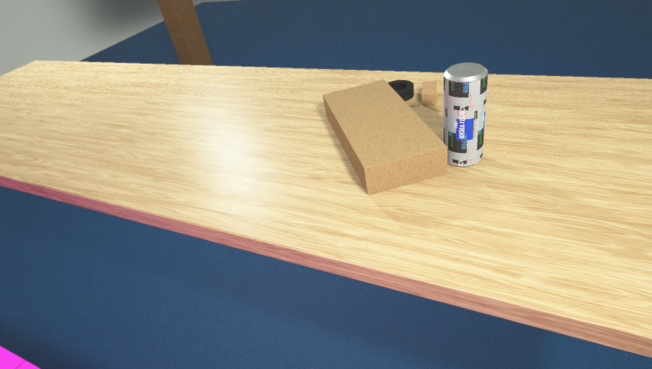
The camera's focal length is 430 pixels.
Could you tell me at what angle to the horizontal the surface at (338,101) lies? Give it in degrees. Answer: 0
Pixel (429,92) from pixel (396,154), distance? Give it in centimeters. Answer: 23.2
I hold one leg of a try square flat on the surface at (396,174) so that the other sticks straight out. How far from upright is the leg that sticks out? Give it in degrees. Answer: 90
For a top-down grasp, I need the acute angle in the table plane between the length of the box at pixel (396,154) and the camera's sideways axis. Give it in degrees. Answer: 77
